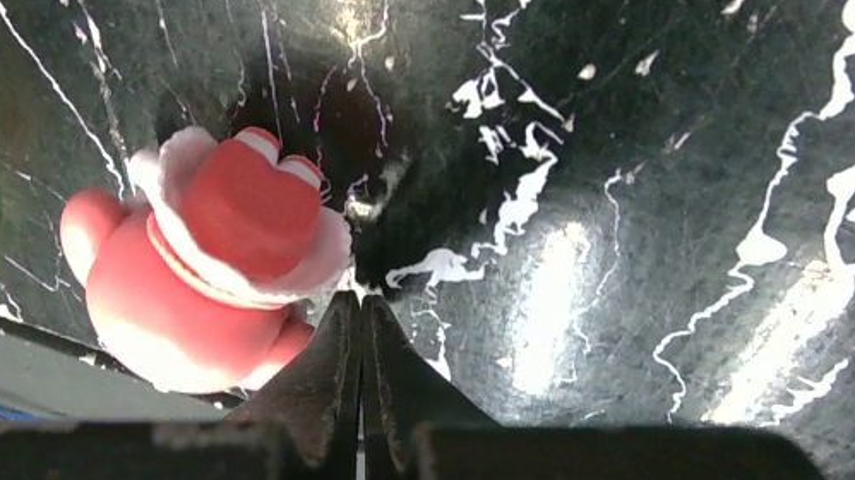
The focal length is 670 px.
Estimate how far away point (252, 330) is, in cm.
13.1
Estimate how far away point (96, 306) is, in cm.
13.1
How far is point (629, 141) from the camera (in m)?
0.106
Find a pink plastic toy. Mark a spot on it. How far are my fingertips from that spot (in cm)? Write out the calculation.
Where the fingertips would meet: at (360, 309), depth ≈ 14.9 cm
Pink plastic toy: at (196, 273), depth ≈ 12.1 cm
Forward = object depth - fingertip depth = 12.1 - 14.9 = -2.8 cm
Right of the fingertips ≈ -2.9 cm
Down from the fingertips ≈ -1.0 cm
Straight-line distance = √(forward² + right² + down²) = √((-2.8)² + (-2.9)² + (-1.0)²) = 4.2 cm
